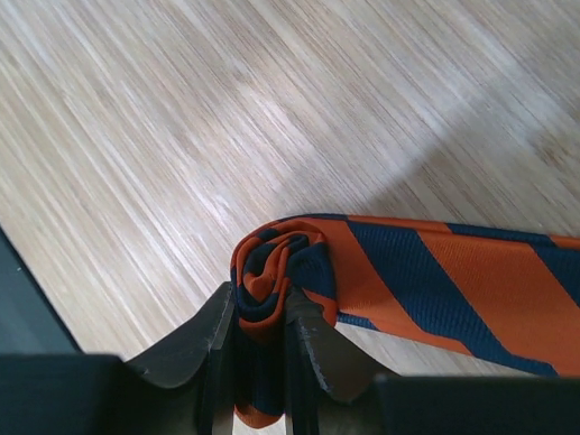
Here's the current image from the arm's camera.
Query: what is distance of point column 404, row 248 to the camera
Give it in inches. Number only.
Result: 5.6
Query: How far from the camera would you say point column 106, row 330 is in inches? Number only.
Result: 10.1
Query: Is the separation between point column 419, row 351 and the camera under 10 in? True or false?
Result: True
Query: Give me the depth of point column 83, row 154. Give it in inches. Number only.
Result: 8.9
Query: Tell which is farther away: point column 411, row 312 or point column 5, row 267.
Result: point column 5, row 267
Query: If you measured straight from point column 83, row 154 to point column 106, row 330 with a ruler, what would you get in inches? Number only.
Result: 4.2
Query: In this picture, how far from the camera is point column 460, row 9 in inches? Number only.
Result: 4.9
